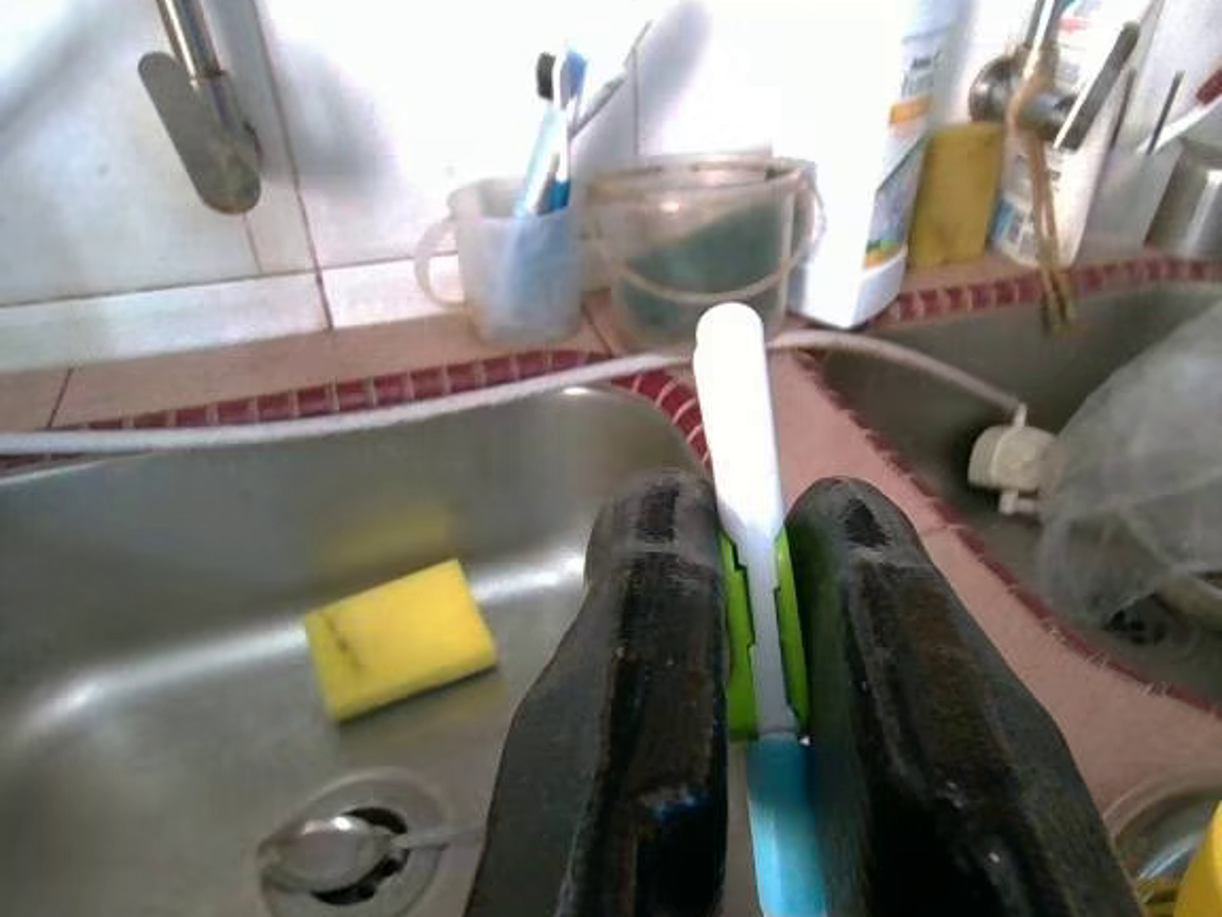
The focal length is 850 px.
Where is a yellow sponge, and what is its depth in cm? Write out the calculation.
Location: (408, 635)
Opposite edges: (316, 669), (476, 611)
Size in pixels = sqrt((476 - 316)**2 + (669 - 611)**2) = 170 px
Actual size ~ 9.0 cm
Depth = focal length * actual size / size in pixels = 850 * 9.0 / 170 = 45.0 cm
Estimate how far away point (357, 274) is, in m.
0.49
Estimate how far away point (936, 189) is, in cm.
56.8
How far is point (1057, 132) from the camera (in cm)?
53.0
